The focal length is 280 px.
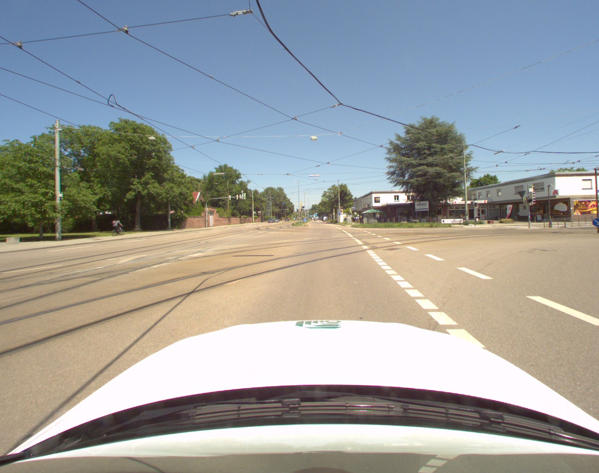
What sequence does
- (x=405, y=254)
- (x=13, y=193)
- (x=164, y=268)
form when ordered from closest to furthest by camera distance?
(x=164, y=268) < (x=405, y=254) < (x=13, y=193)

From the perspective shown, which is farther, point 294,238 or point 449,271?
point 294,238

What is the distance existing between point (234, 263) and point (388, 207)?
177ft

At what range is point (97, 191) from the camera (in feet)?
112

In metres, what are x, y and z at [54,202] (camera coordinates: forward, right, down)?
(25.07, -20.84, -3.01)

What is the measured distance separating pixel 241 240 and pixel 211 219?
38904 mm

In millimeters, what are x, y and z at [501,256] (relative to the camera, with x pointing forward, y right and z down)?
(9934, 7408, 704)

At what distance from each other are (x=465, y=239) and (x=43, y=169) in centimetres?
3280

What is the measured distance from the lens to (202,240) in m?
22.3

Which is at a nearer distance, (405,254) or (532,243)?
(405,254)

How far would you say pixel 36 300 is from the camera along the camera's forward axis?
605 cm

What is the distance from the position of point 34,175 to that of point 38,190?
1630 mm

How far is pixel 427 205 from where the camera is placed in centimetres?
4604

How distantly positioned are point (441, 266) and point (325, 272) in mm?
3592

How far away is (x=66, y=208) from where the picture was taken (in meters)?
25.1

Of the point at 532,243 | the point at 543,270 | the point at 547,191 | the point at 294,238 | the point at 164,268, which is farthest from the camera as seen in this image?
the point at 547,191

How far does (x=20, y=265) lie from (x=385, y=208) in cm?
5779

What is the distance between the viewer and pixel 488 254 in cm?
1039

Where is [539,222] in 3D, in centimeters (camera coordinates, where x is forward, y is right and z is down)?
(3928, 3546, -210)

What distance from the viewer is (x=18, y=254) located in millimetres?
15720

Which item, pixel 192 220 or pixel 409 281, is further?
pixel 192 220

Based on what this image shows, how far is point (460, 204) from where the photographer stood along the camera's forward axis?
54.0 meters

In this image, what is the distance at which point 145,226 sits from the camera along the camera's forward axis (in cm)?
4292
